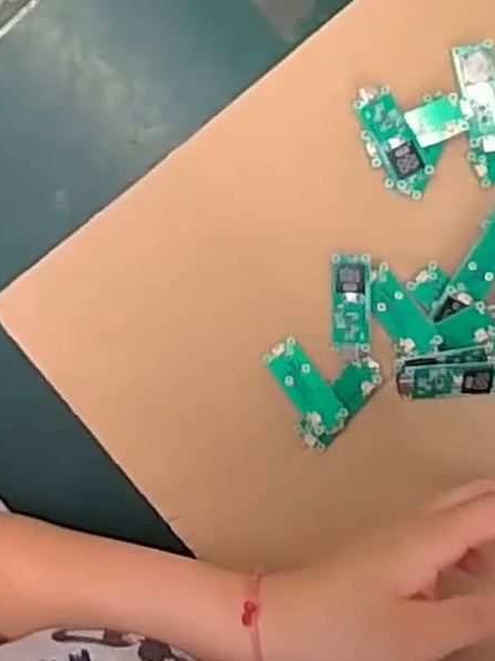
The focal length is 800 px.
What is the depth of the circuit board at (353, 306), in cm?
39.1
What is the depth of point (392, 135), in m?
0.381
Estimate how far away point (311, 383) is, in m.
0.391
